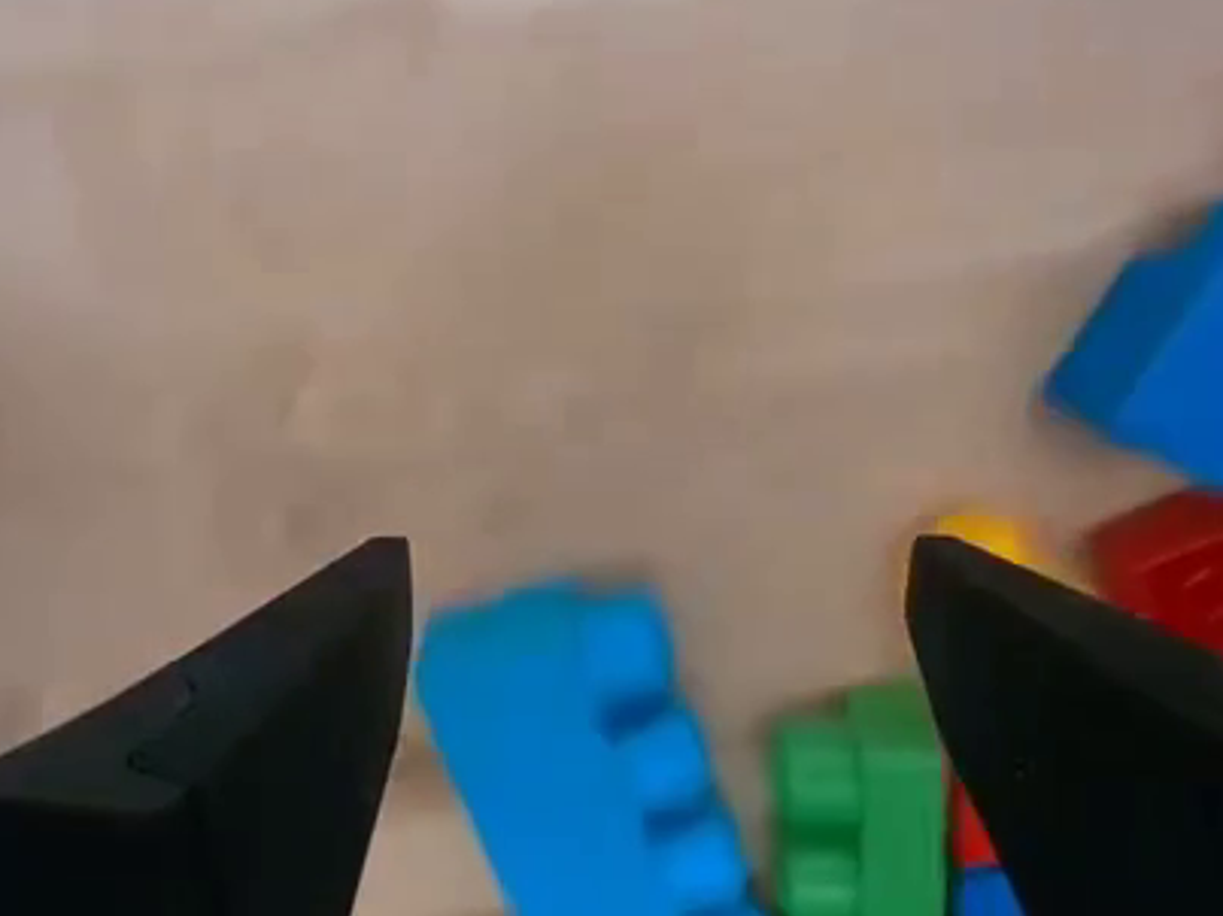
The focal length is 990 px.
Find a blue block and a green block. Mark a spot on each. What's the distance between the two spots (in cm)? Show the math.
Blue block: pixel (562, 720), depth ≈ 23.2 cm
Green block: pixel (851, 756), depth ≈ 23.5 cm
Gap in the image plane ≈ 7.0 cm
Depth gap = 23.5 − 23.2 = 0.3 cm
Distance = √(gap in the image plane² + depth gap²) = √(7.0² + 0.3²) = 7.0 cm
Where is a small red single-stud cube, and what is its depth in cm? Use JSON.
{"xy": [1182, 559], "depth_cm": 22.5}
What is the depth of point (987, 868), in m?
0.24
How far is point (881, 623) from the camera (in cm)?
25.3
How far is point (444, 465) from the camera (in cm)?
24.3
